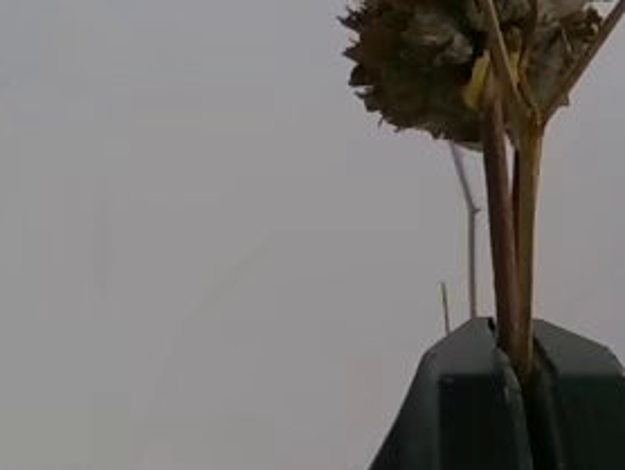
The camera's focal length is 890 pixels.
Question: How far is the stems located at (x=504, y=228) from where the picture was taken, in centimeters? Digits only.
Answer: 9.4

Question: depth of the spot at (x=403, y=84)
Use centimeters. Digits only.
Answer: 10.3

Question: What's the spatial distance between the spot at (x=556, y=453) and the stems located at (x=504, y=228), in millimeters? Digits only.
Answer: 32

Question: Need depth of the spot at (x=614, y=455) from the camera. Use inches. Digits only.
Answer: 2.6

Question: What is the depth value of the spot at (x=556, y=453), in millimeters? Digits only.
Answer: 67

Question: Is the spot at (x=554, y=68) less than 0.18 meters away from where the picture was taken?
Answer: yes

